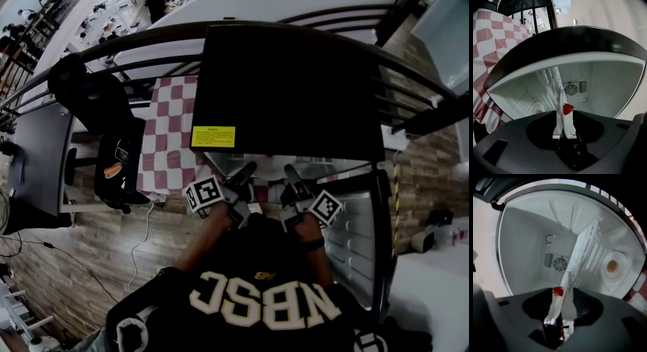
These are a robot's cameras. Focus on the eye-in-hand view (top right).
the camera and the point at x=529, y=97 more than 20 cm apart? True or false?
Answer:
true
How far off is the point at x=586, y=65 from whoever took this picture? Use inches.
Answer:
~8.6 in
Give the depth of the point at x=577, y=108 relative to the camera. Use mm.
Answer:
~361 mm
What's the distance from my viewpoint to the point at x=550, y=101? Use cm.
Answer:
~38.3 cm
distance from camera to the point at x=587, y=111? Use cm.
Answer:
~31.6 cm
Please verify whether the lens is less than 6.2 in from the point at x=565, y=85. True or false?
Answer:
false
